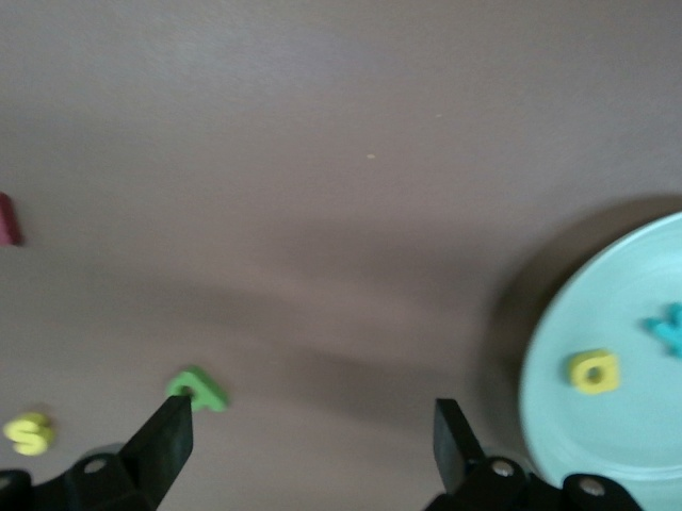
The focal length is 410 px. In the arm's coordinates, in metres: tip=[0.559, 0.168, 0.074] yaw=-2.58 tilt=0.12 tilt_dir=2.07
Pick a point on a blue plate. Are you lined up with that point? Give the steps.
Blue plate: pixel (621, 433)
Spot straight below the gripper: (324, 327)
Offset right in the image ≈ 0.185 m
Offset up in the image ≈ -0.073 m
Image right, in the arm's axes = (cos(yaw), sin(yaw)) = (cos(-2.58), sin(-2.58)) = (-0.846, -0.533)
Image up, in the arm's axes = (-sin(yaw), cos(yaw)) = (0.533, -0.846)
Move = offset right * image right + offset up * image up = 0.185 * (-0.846, -0.533) + (-0.073) * (0.533, -0.846) = (-0.195, -0.037) m
Target = tip + move = (0.559, 0.168) + (-0.195, -0.037) = (0.364, 0.131) m
Distance to move = sqrt((-0.195)^2 + (-0.037)^2) = 0.198 m
Lined up (within 0.02 m)? 0.198 >= 0.02, so no
